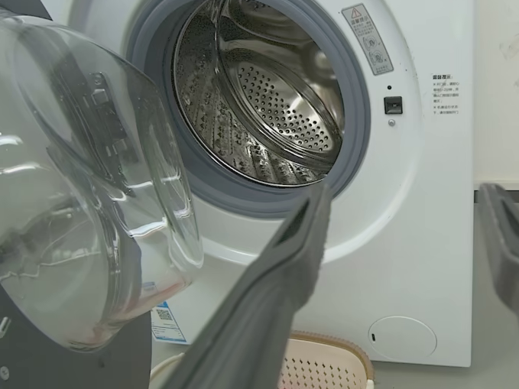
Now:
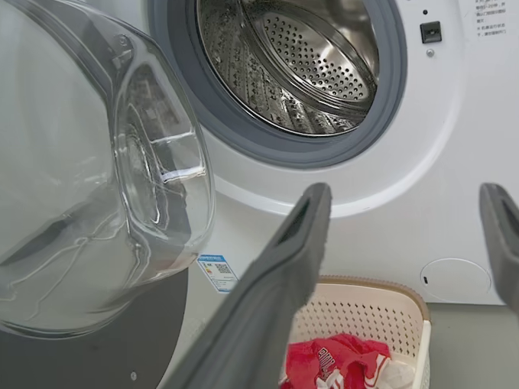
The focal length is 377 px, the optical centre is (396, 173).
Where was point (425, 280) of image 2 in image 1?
[372, 337]
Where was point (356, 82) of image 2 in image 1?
[322, 134]
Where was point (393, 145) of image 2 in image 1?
[351, 202]
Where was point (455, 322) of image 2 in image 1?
[399, 383]
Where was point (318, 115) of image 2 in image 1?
[281, 162]
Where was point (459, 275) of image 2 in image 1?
[406, 334]
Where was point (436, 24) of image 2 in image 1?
[398, 99]
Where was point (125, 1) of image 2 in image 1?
[104, 44]
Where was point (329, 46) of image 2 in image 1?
[299, 98]
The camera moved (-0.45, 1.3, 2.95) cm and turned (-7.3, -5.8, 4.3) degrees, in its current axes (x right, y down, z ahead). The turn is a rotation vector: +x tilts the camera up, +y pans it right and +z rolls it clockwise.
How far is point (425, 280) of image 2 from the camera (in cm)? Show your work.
In image 1: (372, 337)
Lens distortion: small
With the camera's turn undone = (372, 337) rotated by (7.3, 5.8, -4.3) degrees = (420, 282)
Shift in x = 420 - 425 = -5 px, too small to triangulate
Estimated depth ≈ 62.8 cm
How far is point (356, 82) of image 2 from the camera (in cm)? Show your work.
In image 1: (322, 134)
Lens distortion: small
With the camera's turn undone = (322, 134) rotated by (7.3, 5.8, -4.3) degrees = (355, 90)
Shift in y = 90 - 82 = 8 px, too small to triangulate
Estimated depth ≈ 87.1 cm
